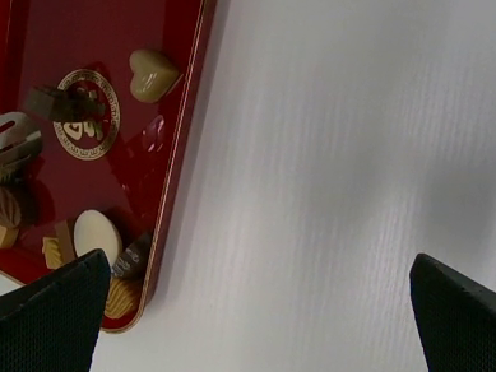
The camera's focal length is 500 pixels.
Q1. how far and which way, in camera directions (left/right, up/down, forward/back), is the gold emblem at (88, 140) from the chocolate at (130, 266)?
A1. 33 millimeters left, 75 millimeters up and 23 millimeters forward

Q2. Estimate the width of the tan heart: is it below 40 millimeters? (yes/no)
A2. yes

Q3. How should the gold emblem at (88, 140) be displaced, using the camera's left/right, up/down and forward/back directions, so that it sits where the tan heart at (156, 73) is?
A3. 51 millimeters right, 32 millimeters up and 39 millimeters back

